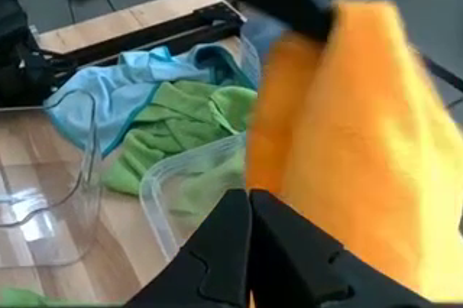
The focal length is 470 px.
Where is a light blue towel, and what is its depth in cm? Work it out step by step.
Position in the image: (120, 84)
Endpoints: (59, 128), (227, 50)
Apparent span = sqrt((227 - 59)**2 + (128 - 50)**2) = 185 px
Real span ~ 24.7 cm
Depth = focal length * real span / apparent span = 470 * 24.7 / 185 = 62.8 cm
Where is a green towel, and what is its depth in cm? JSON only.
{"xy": [194, 113], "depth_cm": 60.0}
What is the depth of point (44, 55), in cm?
73.6
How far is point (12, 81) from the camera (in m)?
0.633
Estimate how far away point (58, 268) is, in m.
0.480
